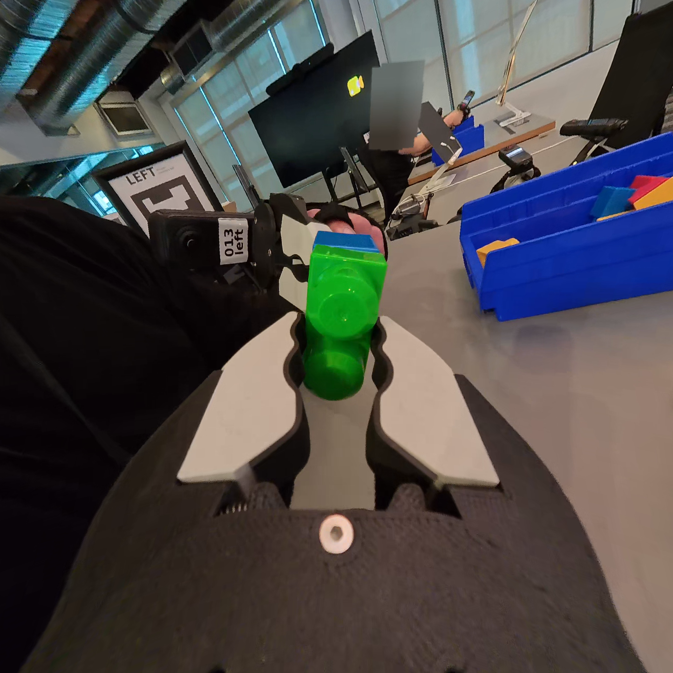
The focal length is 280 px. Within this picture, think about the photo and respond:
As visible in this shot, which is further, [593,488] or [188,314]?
[188,314]

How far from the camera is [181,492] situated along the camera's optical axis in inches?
2.37

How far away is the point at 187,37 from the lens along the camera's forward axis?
3663mm

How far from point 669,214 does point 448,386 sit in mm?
320

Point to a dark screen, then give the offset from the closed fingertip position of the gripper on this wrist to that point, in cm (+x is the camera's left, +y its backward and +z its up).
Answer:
[313, 121], offset (27.4, -326.9, 259.7)

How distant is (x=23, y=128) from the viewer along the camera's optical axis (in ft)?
11.065

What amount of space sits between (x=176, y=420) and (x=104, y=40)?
475.5 cm

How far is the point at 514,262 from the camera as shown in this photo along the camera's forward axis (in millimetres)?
296

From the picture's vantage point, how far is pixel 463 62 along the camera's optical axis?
12.234 feet

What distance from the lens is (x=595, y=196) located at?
0.405 metres

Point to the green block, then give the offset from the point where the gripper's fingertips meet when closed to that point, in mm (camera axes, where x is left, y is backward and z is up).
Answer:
(342,309), offset (-2, 37, 3)

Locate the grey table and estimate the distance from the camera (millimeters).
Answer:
(509, 400), 265 millimeters

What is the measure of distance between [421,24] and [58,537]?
5.519m

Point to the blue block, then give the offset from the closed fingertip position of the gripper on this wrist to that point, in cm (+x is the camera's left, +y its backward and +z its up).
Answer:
(344, 242), offset (-0.3, 1.1, 3.7)

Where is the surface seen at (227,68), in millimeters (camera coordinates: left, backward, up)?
(1689, -4382, 4158)

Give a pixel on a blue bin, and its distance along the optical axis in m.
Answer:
(564, 255), 0.283 m

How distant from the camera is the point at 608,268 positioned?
11.22 inches

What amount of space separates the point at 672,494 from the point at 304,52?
223.90 inches

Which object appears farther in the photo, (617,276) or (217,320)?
(217,320)

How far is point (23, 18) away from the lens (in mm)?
2237

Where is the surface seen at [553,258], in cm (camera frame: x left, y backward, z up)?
(-22.1, -28.7, 7.9)
